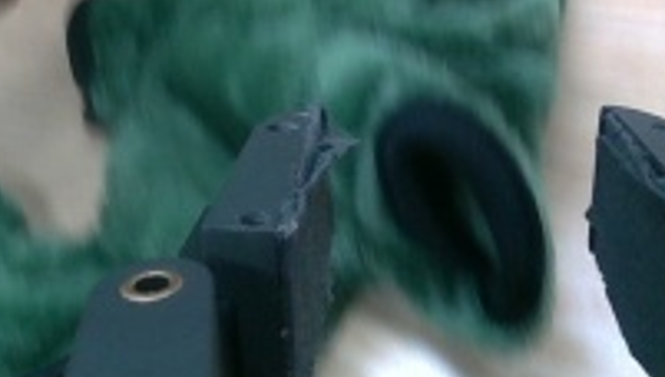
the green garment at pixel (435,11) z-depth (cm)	23
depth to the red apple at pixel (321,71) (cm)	can't see any red apple
